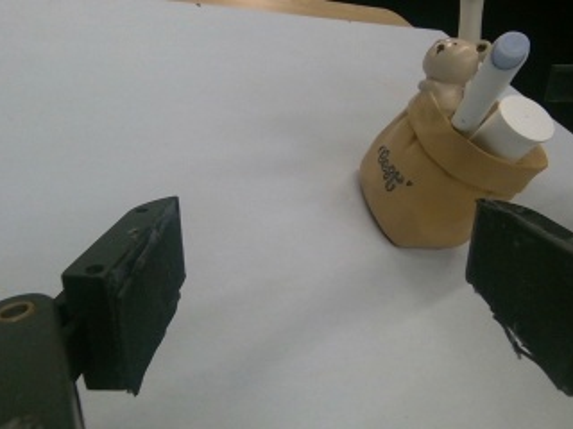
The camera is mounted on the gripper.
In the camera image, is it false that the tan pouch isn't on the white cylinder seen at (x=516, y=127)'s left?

Yes

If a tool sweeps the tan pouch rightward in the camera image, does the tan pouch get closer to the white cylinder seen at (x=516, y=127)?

Yes

